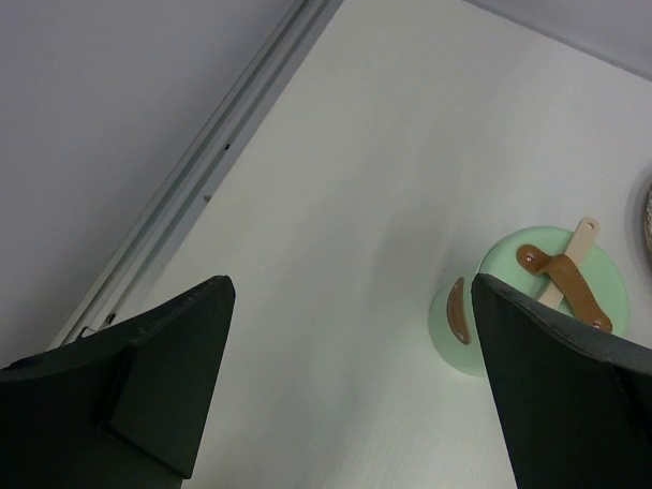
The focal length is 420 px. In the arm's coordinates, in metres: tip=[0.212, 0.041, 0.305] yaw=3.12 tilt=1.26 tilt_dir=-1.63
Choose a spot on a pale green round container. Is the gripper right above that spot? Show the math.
Pale green round container: pixel (602, 273)
Where the gripper would land: (321, 361)
Offset right in the picture: about 0.196 m
Offset up in the picture: about 0.049 m
Picture right, in the arm's axes = (cos(yaw), sin(yaw)) = (cos(3.12), sin(3.12)) = (-1.000, 0.022)
Picture up, in the arm's axes = (-sin(yaw), cos(yaw)) = (-0.022, -1.000)
Move = offset right * picture right + offset up * picture up = 0.196 * (-1.000, 0.022) + 0.049 * (-0.022, -1.000) = (-0.197, -0.045) m
Goal = tip + move = (0.212, 0.041) + (-0.197, -0.045) = (0.015, -0.004) m
Distance to move = sqrt((-0.197)^2 + (-0.045)^2) = 0.202 m
Lined up (within 0.02 m)? 0.202 >= 0.02, so no
